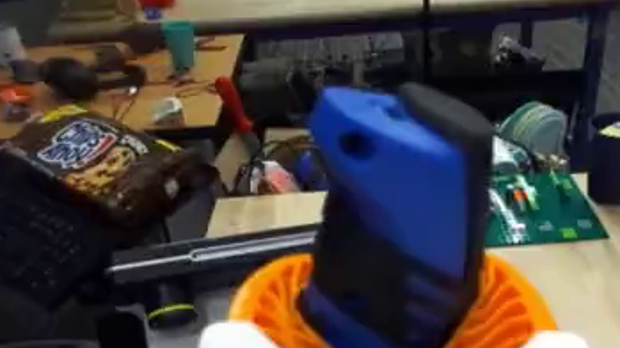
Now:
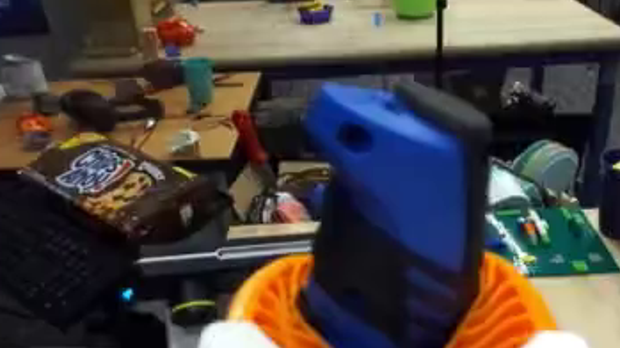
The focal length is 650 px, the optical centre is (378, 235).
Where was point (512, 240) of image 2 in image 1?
[501, 208]
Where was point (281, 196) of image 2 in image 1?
[268, 164]
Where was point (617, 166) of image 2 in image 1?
[605, 131]
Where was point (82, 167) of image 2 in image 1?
[63, 142]
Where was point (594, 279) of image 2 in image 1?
[582, 246]
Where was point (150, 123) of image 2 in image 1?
[132, 90]
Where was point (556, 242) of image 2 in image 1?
[545, 209]
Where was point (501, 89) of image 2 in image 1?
[490, 46]
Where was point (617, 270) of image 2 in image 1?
[605, 236]
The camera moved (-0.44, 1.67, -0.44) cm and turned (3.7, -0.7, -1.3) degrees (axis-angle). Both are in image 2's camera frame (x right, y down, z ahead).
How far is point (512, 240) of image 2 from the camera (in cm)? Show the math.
Match in image 1: (501, 208)
Lens distortion: small
With the camera's turn undone = (501, 208) rotated by (-3.7, 0.7, 1.3) degrees = (509, 253)
Shift in y = 253 - 240 = 13 px
Pixels from centre = 253 - 235 = 18 px
Depth = (focal length · move down - pixels from centre · move ahead) / shift = (650 · 1.67 - 18 · (-0.44)) / 13 = (1085.5 - (-7.92)) / 13 = 1093.42 / 13 = 84.1 cm
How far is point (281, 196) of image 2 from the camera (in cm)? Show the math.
Match in image 1: (268, 164)
Lens distortion: small
With the camera's turn undone = (268, 164) rotated by (-3.7, 0.7, 1.3) degrees = (278, 204)
Shift in y = 204 - 196 = 8 px, too small to triangulate
Estimated depth ≈ 117.7 cm
